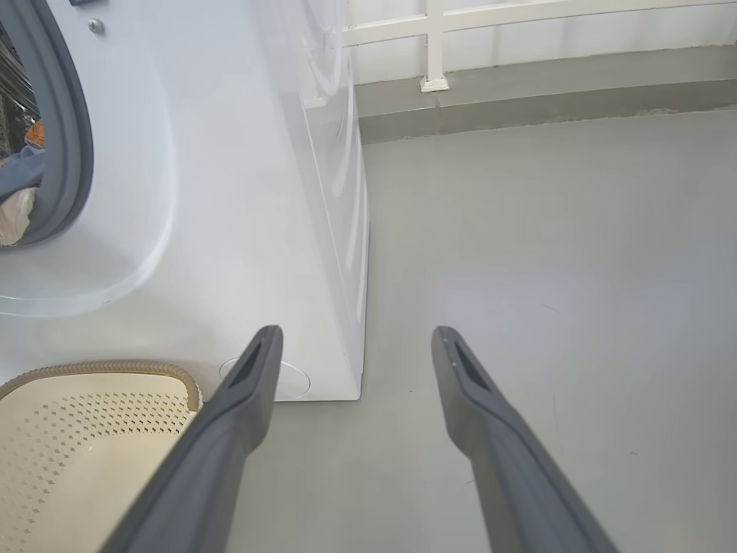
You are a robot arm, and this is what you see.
Measured from the camera, the basket @ <83, 415> is 46.3 centimetres away.
The depth of point <593, 279> is 58.7 centimetres.
In the real scene, the basket @ <83, 415> and point <425, 100> are separated by 93.0 centimetres, point to point.
Point <96, 398> lies at roughly 44.7 centimetres from the camera.
Point <573, 330> lies at roughly 53.0 centimetres from the camera.
The camera sees point <432, 467> at a depth of 42.7 centimetres.
The estimated depth of point <556, 73> from the camera is 96.8 centimetres.
Of point <425, 100> and point <467, 196>, the one with the larger depth is point <425, 100>.
